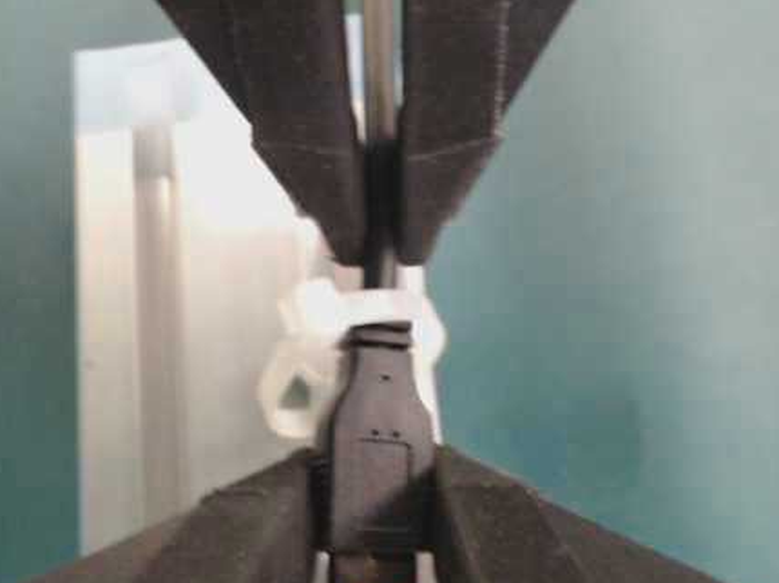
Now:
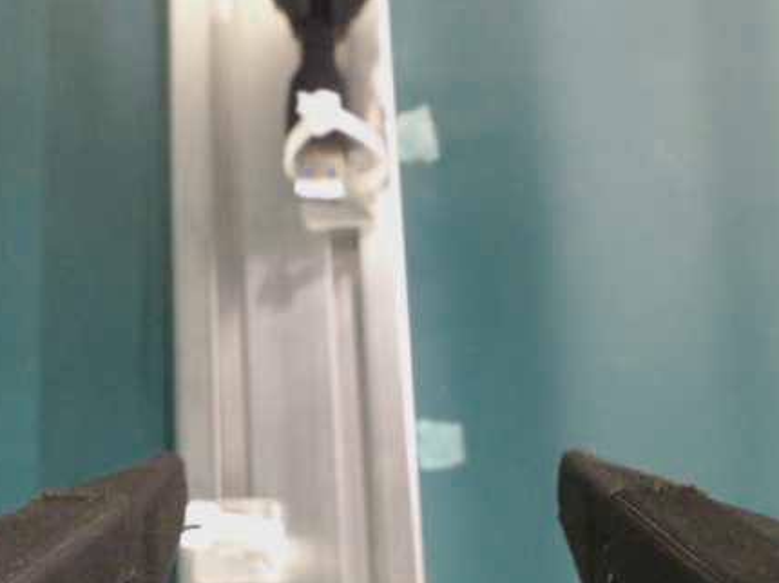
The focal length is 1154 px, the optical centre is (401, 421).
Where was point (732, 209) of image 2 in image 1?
out of view
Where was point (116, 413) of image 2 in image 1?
out of view
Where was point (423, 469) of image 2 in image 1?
out of view
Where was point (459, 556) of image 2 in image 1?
out of view
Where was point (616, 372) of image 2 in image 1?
out of view
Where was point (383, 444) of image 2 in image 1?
out of view
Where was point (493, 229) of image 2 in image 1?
out of view
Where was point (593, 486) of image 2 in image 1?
on the gripper
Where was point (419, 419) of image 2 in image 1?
out of view
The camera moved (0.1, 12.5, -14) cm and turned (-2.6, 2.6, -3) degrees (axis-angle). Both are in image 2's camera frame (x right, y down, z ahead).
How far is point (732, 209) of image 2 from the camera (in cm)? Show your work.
In image 1: out of view, so can't triangulate
Depth ≈ 33.3 cm
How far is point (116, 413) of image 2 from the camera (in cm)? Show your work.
In image 1: out of view, so can't triangulate
Depth ≈ 32.4 cm
